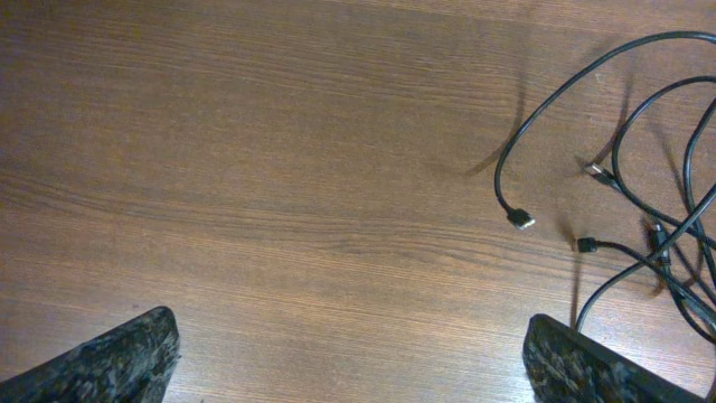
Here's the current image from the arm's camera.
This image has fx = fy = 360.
(1) quick check: the small plug near (x=520, y=218) left or right of the tool tip
A: right B: left
Solution: A
(2) how far ahead of the gripper tips is the small plug near (x=520, y=218) along its axis
A: 269 millimetres B: 551 millimetres
Solution: A
